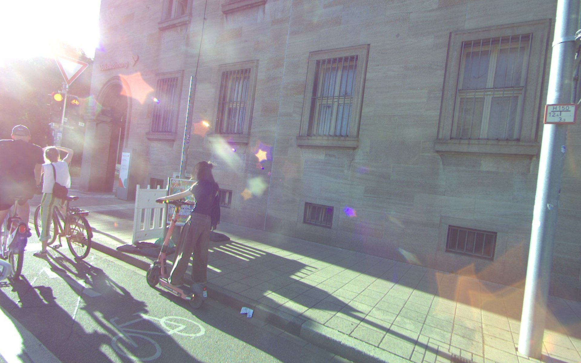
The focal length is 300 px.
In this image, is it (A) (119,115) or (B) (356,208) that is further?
(A) (119,115)

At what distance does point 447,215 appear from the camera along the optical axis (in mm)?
6074

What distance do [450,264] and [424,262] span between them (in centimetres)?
48

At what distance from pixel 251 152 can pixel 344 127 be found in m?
2.80

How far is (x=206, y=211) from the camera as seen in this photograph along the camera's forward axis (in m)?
3.90

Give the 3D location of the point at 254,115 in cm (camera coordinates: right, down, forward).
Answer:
(-110, -211, 881)

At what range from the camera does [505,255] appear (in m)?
5.56

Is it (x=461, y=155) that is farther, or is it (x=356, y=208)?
(x=356, y=208)

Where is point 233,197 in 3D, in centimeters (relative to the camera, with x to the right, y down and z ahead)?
(-178, 24, 910)

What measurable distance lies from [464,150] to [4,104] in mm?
43766

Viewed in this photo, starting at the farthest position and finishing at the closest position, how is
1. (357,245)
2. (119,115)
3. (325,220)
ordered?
(119,115), (325,220), (357,245)

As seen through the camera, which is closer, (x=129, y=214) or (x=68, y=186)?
(x=68, y=186)

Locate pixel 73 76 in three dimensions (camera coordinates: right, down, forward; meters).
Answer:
(-6.12, -3.05, 8.39)

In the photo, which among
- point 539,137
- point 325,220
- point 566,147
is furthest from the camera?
point 325,220

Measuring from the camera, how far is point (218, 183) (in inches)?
156

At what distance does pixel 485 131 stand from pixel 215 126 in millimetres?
7253

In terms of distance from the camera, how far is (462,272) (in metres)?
5.84

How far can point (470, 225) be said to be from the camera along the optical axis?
19.2 ft

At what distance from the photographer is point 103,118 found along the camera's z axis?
45.0ft

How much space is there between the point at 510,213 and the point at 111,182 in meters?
15.8

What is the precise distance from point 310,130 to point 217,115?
3.34 metres

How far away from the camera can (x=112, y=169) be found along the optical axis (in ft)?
47.8

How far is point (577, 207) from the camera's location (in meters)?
5.02
